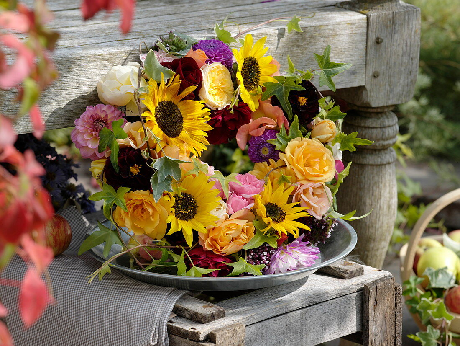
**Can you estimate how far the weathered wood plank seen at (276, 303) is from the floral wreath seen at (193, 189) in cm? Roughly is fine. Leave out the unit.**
17

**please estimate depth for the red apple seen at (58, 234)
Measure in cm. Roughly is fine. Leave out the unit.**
107

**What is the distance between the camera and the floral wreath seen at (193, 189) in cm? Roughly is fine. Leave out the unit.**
97

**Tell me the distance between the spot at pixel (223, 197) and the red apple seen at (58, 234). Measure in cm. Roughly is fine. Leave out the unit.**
24

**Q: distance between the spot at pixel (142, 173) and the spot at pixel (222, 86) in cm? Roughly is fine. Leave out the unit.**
15

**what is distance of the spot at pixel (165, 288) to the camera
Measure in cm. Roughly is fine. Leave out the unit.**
97

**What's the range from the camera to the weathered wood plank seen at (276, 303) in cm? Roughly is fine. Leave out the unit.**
98

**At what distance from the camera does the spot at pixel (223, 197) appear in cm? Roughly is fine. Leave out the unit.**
100

